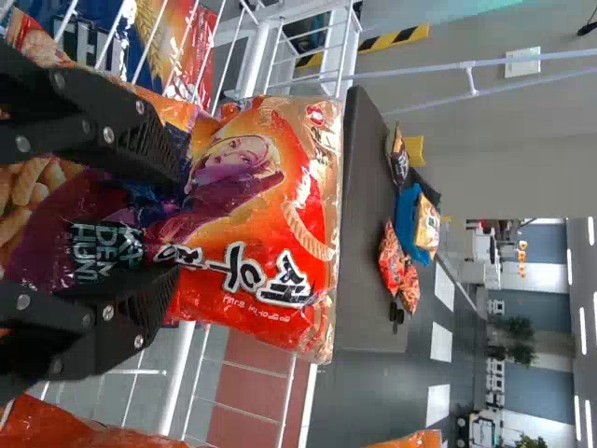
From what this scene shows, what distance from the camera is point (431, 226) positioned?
4.398 ft

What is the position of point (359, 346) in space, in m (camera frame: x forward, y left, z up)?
(1.049, -0.163, -0.358)

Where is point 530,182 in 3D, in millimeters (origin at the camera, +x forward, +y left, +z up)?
(1549, -967, 168)

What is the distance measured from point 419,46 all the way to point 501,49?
0.363m

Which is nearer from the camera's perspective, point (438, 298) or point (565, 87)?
point (565, 87)

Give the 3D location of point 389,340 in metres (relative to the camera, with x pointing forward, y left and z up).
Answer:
(1.258, -0.297, -0.407)

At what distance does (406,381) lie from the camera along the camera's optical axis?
4.191 metres

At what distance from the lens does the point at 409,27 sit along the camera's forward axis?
1755mm

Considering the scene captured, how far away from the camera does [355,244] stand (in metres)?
1.035

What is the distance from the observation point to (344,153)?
1.029 metres

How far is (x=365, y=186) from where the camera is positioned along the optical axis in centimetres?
110.4

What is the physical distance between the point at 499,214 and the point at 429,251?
2.236 feet

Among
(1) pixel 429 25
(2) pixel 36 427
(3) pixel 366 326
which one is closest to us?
(2) pixel 36 427

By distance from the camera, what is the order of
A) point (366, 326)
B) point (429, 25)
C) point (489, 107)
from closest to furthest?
point (366, 326)
point (489, 107)
point (429, 25)

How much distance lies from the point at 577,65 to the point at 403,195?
723 millimetres

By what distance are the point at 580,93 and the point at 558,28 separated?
1.032ft

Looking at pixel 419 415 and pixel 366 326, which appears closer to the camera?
pixel 366 326

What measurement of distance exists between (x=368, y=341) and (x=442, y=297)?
5184mm

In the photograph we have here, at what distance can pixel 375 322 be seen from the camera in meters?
1.148

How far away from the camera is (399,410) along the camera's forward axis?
156.46 inches

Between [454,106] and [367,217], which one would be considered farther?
[454,106]

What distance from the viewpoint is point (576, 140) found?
1.292 m

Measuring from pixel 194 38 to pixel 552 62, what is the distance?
1447 millimetres
